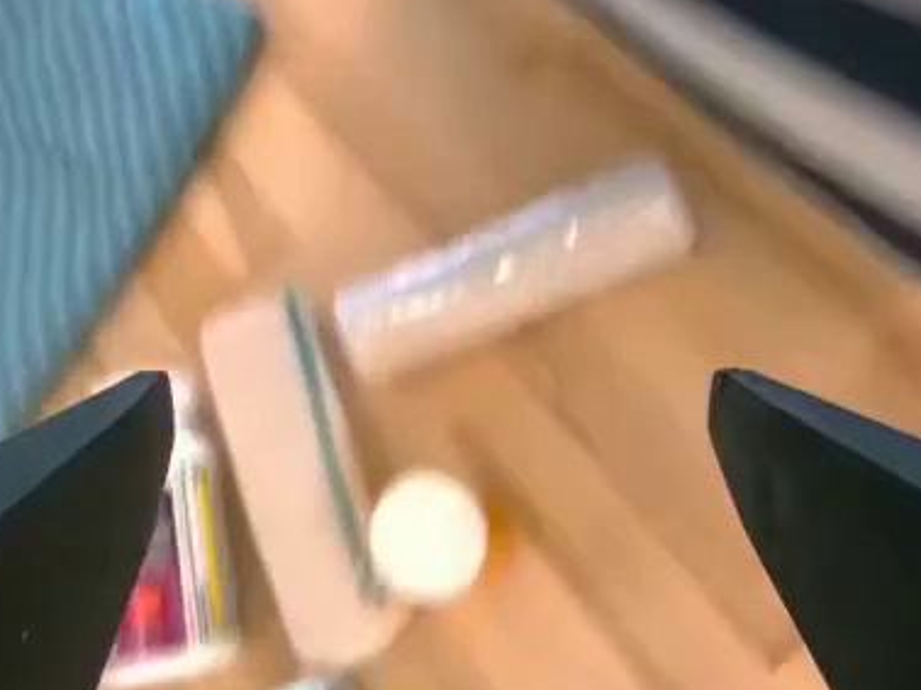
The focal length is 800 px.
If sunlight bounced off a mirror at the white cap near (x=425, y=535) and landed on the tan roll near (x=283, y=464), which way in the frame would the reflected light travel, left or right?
left

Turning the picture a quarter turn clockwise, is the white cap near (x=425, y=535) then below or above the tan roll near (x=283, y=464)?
below

